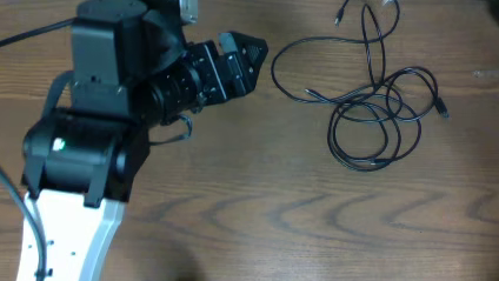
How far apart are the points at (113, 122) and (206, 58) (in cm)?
13.8
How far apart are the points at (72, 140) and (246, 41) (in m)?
0.222
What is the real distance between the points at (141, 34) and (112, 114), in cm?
7.3
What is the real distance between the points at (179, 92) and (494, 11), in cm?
29.5
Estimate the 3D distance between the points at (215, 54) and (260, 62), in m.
0.072
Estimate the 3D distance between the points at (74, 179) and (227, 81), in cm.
20.1
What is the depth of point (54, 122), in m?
0.426
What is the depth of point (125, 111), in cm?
45.9
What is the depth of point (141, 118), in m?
0.463
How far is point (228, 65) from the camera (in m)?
0.551
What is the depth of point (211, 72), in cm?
54.1
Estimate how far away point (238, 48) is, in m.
0.547
